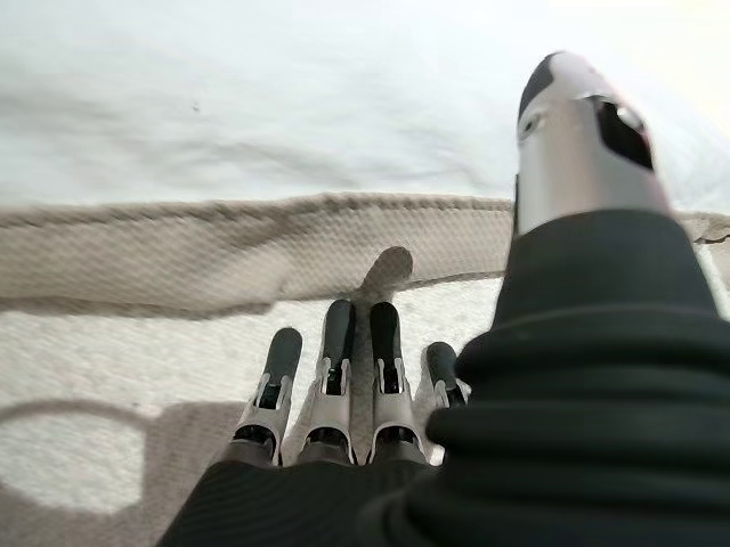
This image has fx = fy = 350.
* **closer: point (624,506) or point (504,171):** point (624,506)
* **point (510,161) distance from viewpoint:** 16.0 cm
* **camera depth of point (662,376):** 4.4 cm
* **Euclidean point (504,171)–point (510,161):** 0.5 cm
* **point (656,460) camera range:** 4.1 cm
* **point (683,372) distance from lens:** 4.4 cm
